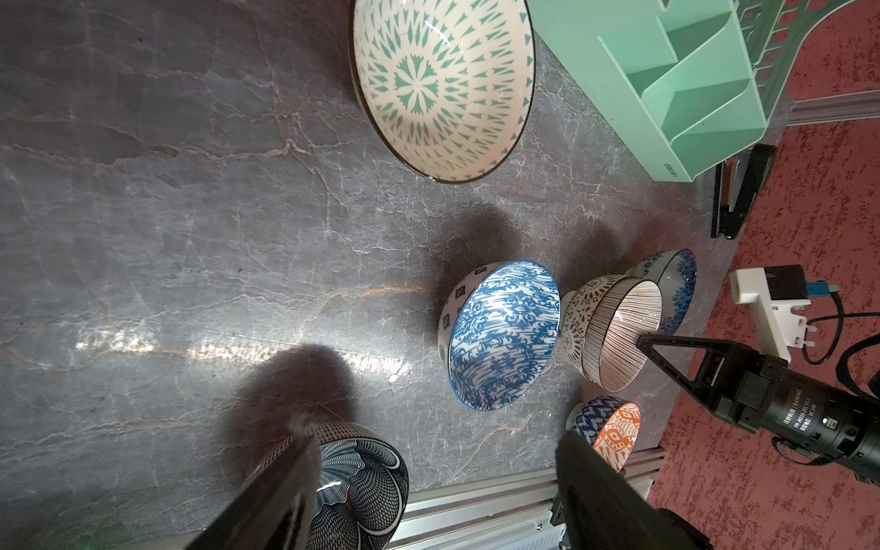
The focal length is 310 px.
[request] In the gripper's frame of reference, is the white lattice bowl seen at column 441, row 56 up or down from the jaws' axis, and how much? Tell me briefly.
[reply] The gripper should go 116 mm up.
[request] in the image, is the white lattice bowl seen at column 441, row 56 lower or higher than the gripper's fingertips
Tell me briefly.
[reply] The white lattice bowl seen at column 441, row 56 is higher in the image.
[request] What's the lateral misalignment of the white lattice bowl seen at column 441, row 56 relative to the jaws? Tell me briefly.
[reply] Something like 3 mm to the right.
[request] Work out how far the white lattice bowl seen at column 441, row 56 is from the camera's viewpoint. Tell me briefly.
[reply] 209 mm.
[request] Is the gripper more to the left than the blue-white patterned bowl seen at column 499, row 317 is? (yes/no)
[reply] Yes.
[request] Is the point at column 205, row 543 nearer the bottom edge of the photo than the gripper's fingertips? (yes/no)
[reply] Yes.
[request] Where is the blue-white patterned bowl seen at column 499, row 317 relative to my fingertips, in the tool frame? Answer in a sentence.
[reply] Move the gripper 60 mm to the right, 80 mm down and 182 mm forward.
